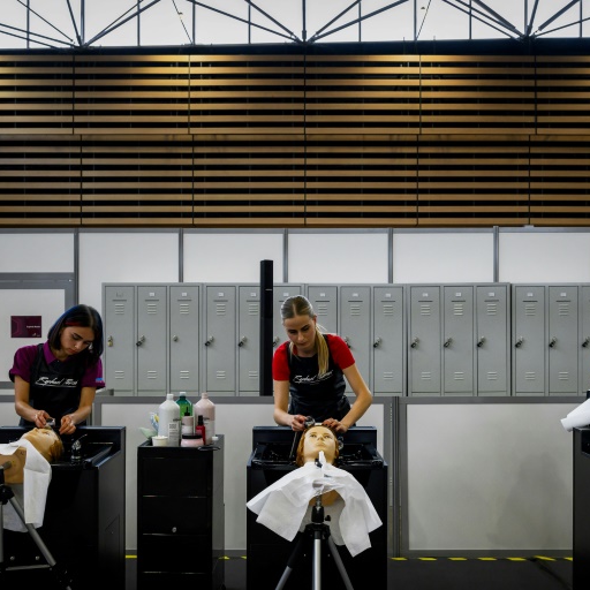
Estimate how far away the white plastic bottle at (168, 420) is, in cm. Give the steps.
Endpoints: (170, 393), (169, 446)
Actual size ≈ 27.9 cm
Apparent size = √((170 - 169)² + (446 - 393)²) = 53 px
Focal length ≈ 610 px
Distance = focal length × actual size / apparent size = 610 × 27.9 / 53 = 321.1 cm
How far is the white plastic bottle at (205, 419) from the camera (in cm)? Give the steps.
Endpoints: (204, 392), (206, 445)
Actual size ≈ 29.5 cm
Apparent size = √((206 - 204)² + (445 - 392)²) = 53 px
Distance = focal length × actual size / apparent size = 610 × 29.5 / 53 = 339.5 cm
